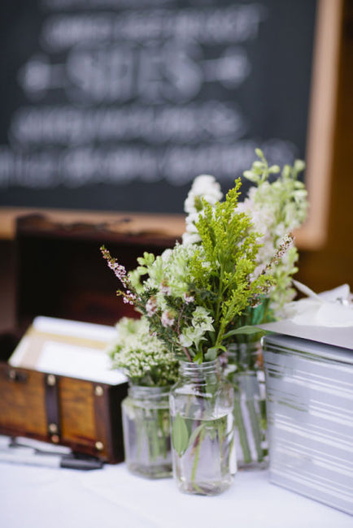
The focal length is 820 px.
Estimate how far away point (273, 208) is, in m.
0.89
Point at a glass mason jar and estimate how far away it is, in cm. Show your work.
Pixel: (202, 430)
Edges: (200, 365), (205, 493)
Size in the image = sqrt((205 - 200)**2 + (493 - 365)**2) = 128 px
Physical size ~ 12.9 cm
Distance = focal length * physical size / size in the image = 820 * 12.9 / 128 = 82.6 cm
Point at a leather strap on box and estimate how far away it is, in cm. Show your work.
Pixel: (52, 407)
Edges: (50, 374), (55, 443)
Size in the image = sqrt((55 - 50)**2 + (443 - 374)**2) = 69 px
Physical size ~ 8.3 cm
Distance = focal length * physical size / size in the image = 820 * 8.3 / 69 = 98.6 cm
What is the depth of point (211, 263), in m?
0.80
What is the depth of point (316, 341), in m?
0.80
